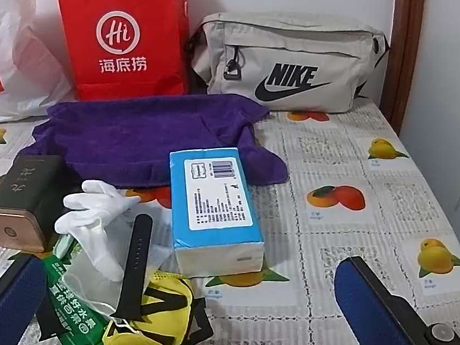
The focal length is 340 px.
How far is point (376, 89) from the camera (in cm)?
75.2
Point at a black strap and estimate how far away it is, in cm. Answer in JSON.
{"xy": [137, 265], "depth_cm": 33.7}
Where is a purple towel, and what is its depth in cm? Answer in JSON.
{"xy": [151, 143], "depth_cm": 56.1}
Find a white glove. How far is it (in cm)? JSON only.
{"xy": [95, 226], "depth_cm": 33.8}
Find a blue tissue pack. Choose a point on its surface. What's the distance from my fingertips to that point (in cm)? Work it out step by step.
Where the fingertips would meet: at (193, 253), depth: about 12.9 cm
Blue tissue pack: at (214, 209), depth: about 35.4 cm
Ahead = object depth - fingertip depth = 35.4 - 12.9 = 22.5 cm
Right of the fingertips: about 2.4 cm
Down from the fingertips: about 1.6 cm
Straight-line distance = sqrt(ahead^2 + right^2 + down^2) = sqrt(22.5^2 + 2.4^2 + 1.6^2) = 22.7 cm
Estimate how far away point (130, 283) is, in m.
0.32
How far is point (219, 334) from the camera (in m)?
0.29
